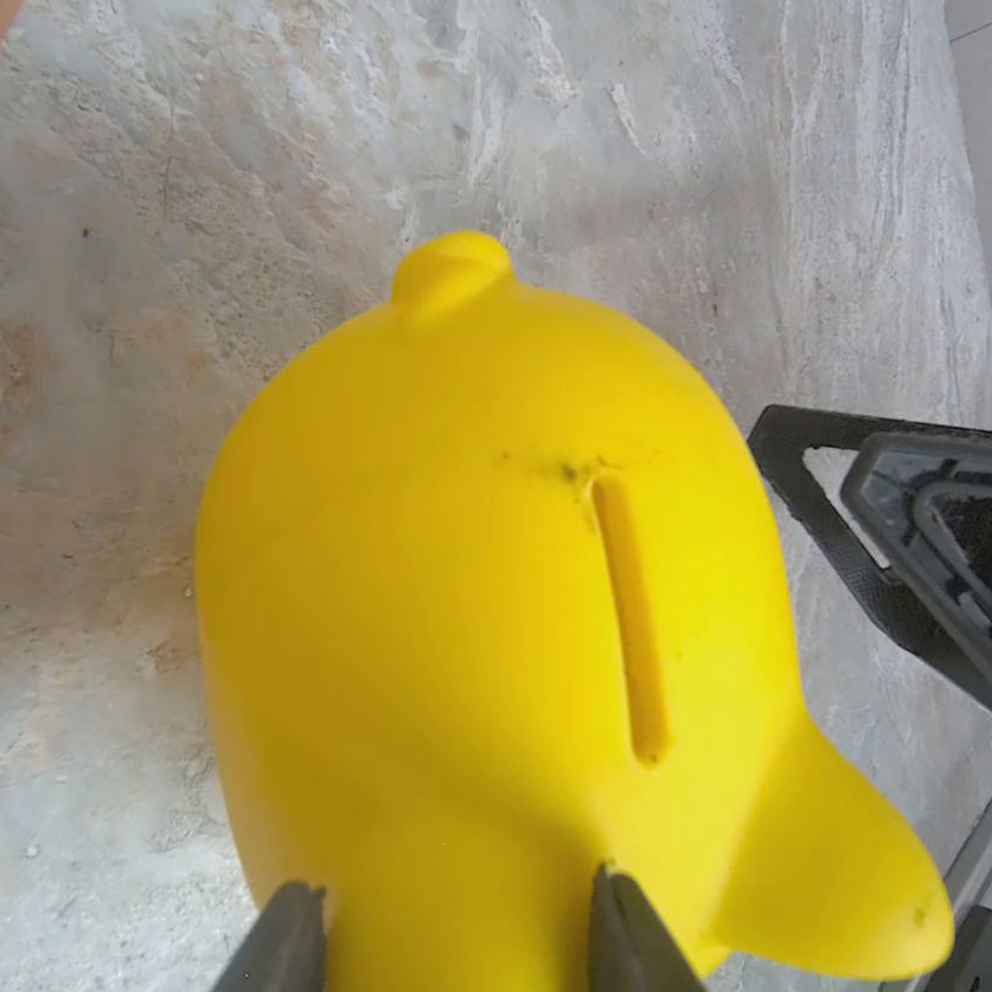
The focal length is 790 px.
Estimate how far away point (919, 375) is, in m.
0.405
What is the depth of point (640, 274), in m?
0.266
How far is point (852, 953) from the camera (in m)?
0.099
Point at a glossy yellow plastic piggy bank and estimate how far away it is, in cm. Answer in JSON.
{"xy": [493, 589], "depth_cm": 9.4}
